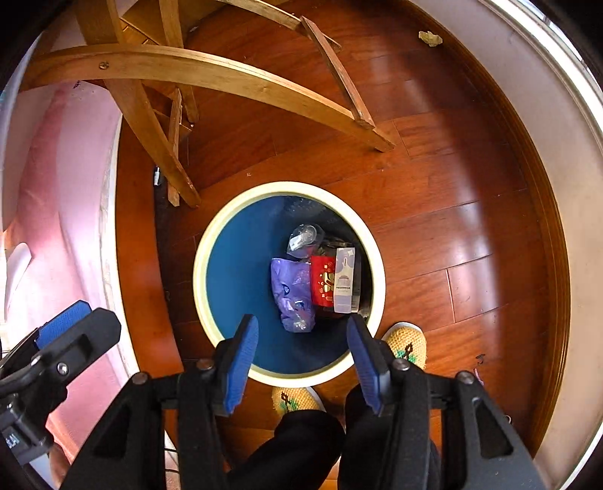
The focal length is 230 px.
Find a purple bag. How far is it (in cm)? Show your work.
Pixel: (292, 298)
Edge pixels: (288, 259), (296, 332)
Apparent size = √((296 - 288)² + (332 - 259)²) = 73 px
True size ≈ 13.5 cm
Distance = focal length × true size / apparent size = 230 × 13.5 / 73 = 42.5 cm
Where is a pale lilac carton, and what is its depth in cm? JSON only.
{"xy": [343, 281], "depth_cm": 38.9}
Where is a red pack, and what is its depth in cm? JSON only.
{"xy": [322, 283], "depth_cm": 40.7}
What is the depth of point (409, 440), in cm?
4.1
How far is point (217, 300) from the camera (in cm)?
30.6
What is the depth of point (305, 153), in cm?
49.5
